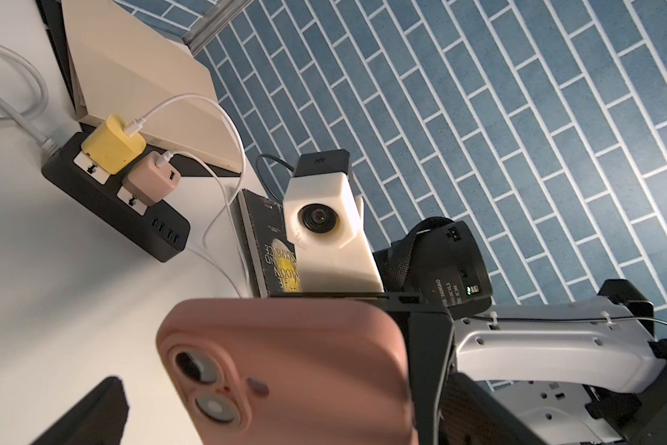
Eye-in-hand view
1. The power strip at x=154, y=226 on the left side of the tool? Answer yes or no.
yes
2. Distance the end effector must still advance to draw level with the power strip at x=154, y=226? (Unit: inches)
9.7 in
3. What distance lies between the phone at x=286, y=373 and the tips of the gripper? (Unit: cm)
0.7 cm
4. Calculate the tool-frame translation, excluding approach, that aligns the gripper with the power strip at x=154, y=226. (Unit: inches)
5.6 in to the left / 4.3 in down
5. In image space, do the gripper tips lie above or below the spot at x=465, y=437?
above
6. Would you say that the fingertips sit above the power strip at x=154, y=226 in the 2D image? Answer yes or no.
no
